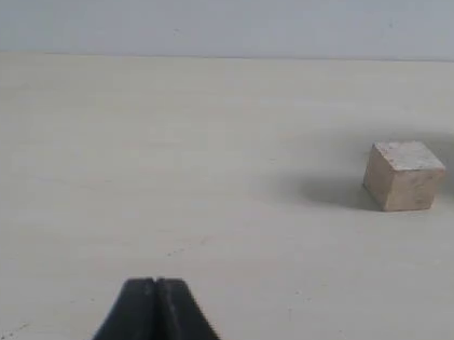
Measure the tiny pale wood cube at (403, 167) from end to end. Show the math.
Real span: about 5.3 cm
Opposite edges: (403, 143), (405, 209)
Apparent span = sqrt((405 - 403)^2 + (209 - 143)^2) = 66 px
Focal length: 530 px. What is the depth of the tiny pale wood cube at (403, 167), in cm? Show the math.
Depth = focal length * real span / apparent span = 530 * 5.3 / 66 = 42.6 cm
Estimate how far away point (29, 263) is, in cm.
37.5
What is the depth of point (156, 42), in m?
0.661
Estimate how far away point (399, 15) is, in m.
0.622
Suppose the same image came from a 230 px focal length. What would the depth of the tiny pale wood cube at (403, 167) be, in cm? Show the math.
Depth = focal length * real span / apparent span = 230 * 5.3 / 66 = 18.5 cm
